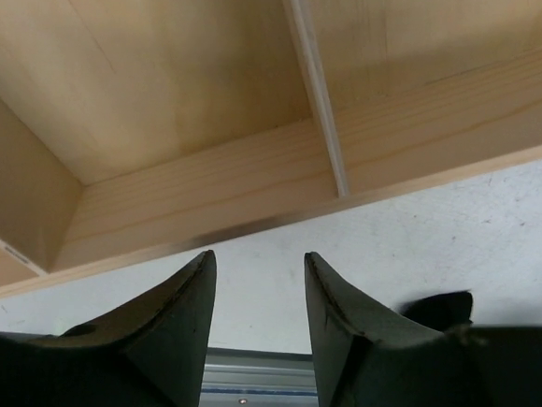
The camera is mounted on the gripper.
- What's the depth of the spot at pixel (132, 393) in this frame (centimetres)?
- 6.0 cm, roughly.
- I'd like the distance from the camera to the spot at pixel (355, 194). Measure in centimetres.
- Approximately 11.9 cm.
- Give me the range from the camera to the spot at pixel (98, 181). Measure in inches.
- It's roughly 6.2 in from the lens.
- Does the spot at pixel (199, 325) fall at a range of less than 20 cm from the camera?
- yes
